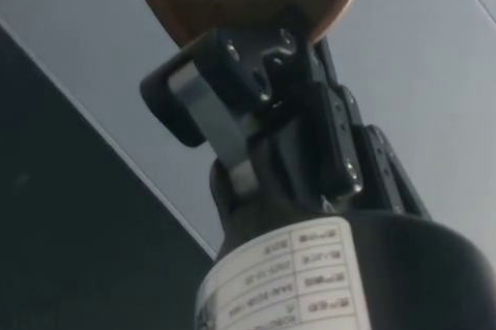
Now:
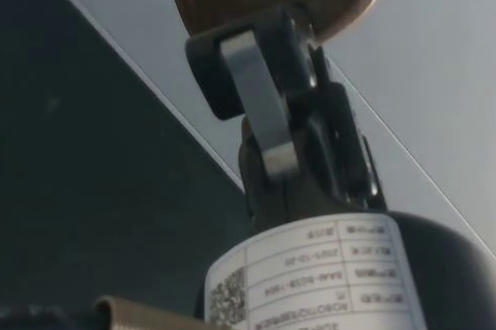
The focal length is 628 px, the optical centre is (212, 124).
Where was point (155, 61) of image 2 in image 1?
[133, 136]
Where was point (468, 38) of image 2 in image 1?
[445, 117]
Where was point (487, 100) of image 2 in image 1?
[464, 177]
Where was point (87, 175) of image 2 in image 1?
[60, 254]
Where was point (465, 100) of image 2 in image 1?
[443, 177]
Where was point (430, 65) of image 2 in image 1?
[408, 143]
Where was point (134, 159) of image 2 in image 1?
[108, 236]
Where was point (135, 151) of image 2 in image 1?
[110, 227]
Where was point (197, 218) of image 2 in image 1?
[173, 296]
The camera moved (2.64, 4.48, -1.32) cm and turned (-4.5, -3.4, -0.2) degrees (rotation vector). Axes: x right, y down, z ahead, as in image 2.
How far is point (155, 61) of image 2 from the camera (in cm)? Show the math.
Match in image 1: (133, 136)
Lens distortion: small
With the camera's turn undone = (133, 136) rotated by (4.5, 3.4, 0.2) degrees = (171, 86)
Parallax in y = 86 - 61 = 25 px
Pixels from centre = 86 - 124 = -38 px
Depth = (focal length * move down - pixels from centre * move ahead) / parallax = (628 * 4.48 - (-38) * (-1.32)) / 25 = (2813.44 - 50.16) / 25 = 2763.28 / 25 = 110.5 cm
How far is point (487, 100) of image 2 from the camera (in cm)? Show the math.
Match in image 1: (464, 177)
Lens distortion: small
With the camera's turn undone = (464, 177) rotated by (4.5, 3.4, 0.2) degrees = (507, 129)
Parallax in y = 129 - 100 = 29 px
Pixels from centre = 129 - 124 = 5 px
Depth = (focal length * move down - pixels from centre * move ahead) / parallax = (628 * 4.48 - 5 * (-1.32)) / 29 = (2813.44 - (-6.6)) / 29 = 2820.04 / 29 = 97.2 cm
